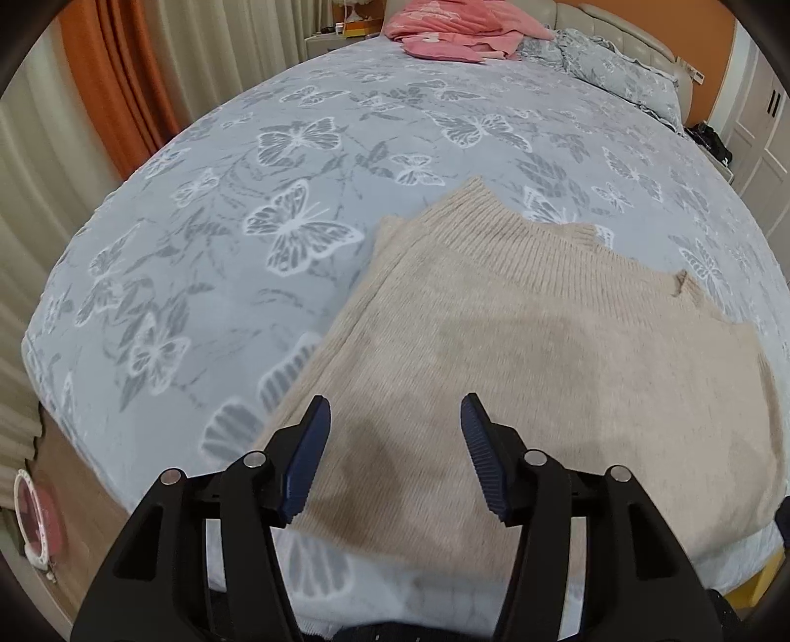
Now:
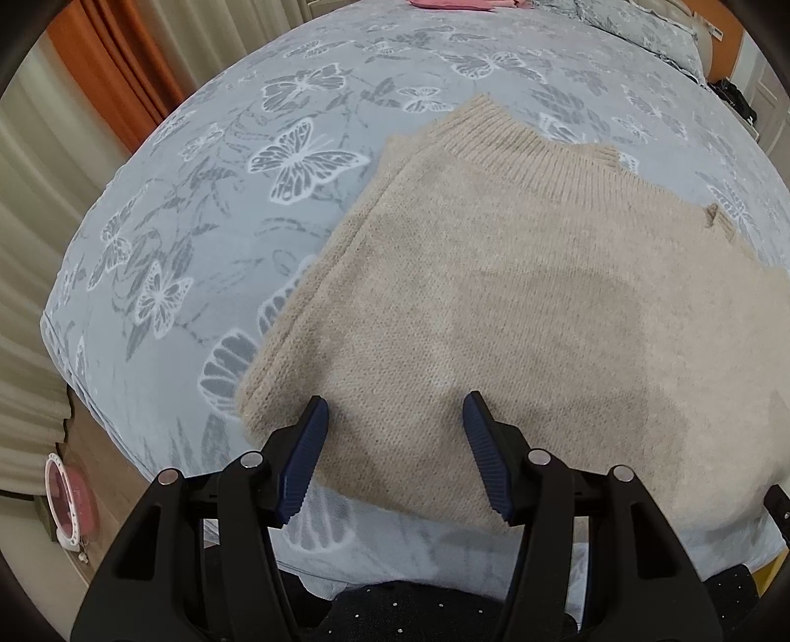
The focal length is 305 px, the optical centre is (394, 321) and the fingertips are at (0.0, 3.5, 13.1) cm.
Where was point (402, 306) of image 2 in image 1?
[396, 393]
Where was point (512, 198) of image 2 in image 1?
[497, 290]
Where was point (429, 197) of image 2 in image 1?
[423, 291]
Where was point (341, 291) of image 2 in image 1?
[342, 378]
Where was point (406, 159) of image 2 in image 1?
[403, 251]
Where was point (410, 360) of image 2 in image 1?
[402, 442]
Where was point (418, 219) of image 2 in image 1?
[412, 313]
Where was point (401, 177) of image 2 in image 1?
[397, 270]
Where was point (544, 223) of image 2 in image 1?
[524, 315]
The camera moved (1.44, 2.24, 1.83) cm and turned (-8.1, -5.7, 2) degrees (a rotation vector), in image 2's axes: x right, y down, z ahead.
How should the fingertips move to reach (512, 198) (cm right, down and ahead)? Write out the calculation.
Match in image 1: (497, 290)
Lens distortion: too large to triangulate
Estimated depth ~ 15.1 cm
Right of the camera ~ 6.6 cm
Down from the camera ~ -6.8 cm
Offset = (right, down, depth) - fingertips = (6.6, -6.8, 15.1) - (0.0, 3.5, 13.1) = (6.6, -10.3, 2.0) cm
Between the fingers? no
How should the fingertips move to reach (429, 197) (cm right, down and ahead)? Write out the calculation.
Match in image 1: (423, 291)
Lens distortion: too large to triangulate
Estimated depth ~ 15.2 cm
Right of the camera ~ 1.9 cm
Down from the camera ~ -6.6 cm
Offset = (right, down, depth) - fingertips = (1.9, -6.6, 15.2) - (0.0, 3.5, 13.1) = (1.9, -10.1, 2.1) cm
Between the fingers? no
